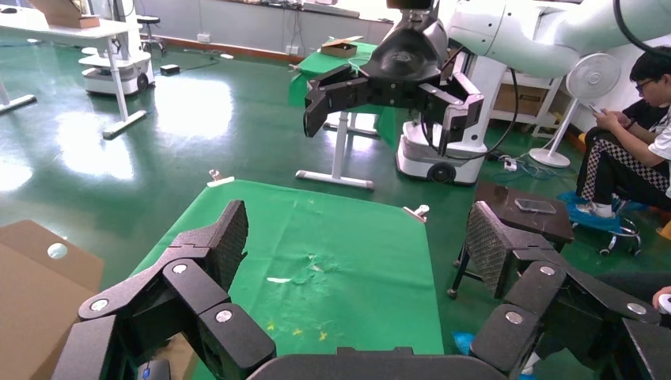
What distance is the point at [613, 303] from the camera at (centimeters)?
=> The distance between the lens and the point at [613, 303] is 9.3 centimeters.
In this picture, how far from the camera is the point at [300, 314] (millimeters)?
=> The depth of the point at [300, 314] is 590 millimeters.
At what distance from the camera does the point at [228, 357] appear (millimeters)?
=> In this image, the depth of the point at [228, 357] is roughly 76 millimeters.
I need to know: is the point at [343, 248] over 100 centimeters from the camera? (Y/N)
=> N
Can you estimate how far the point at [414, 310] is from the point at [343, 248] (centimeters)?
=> Going straight from the point at [343, 248] to the point at [414, 310] covers 19.7 centimeters.
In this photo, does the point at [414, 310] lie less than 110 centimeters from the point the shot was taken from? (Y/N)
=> Y
